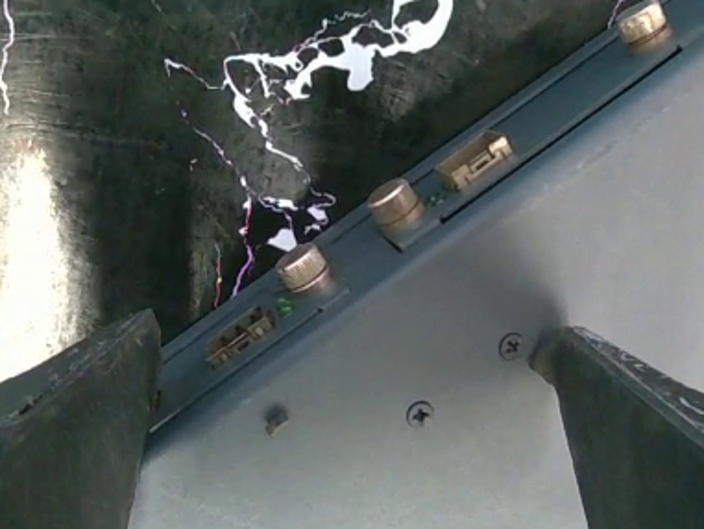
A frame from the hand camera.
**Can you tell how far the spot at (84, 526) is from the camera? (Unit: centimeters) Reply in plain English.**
Looking through the camera, the spot at (84, 526) is about 10.8cm away.

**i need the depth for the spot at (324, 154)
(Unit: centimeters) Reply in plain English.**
Along the camera's viewing axis, the spot at (324, 154) is 17.5cm out.

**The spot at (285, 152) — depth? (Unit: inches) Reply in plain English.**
Relative to the camera, the spot at (285, 152) sits at a depth of 6.8in.

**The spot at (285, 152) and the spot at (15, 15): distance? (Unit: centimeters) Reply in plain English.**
The distance separating the spot at (285, 152) and the spot at (15, 15) is roughly 6.5cm.

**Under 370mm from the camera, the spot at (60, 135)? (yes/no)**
yes

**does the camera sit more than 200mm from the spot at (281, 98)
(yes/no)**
no

